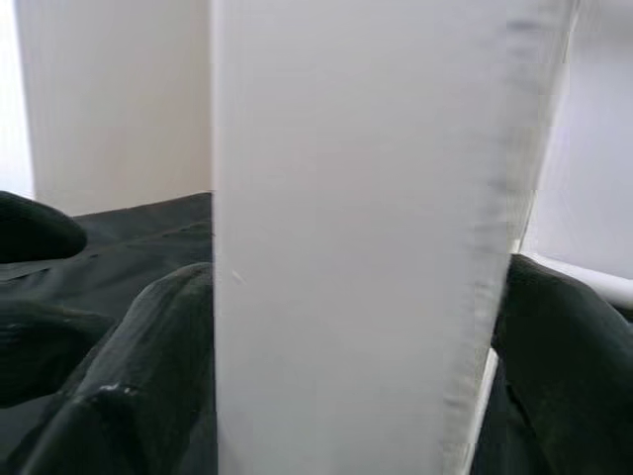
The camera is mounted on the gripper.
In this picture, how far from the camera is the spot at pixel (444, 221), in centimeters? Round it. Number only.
6
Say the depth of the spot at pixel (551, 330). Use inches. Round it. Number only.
3
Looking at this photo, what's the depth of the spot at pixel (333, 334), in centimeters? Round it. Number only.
6
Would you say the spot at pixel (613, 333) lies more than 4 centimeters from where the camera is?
yes
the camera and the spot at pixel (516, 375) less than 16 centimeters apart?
yes
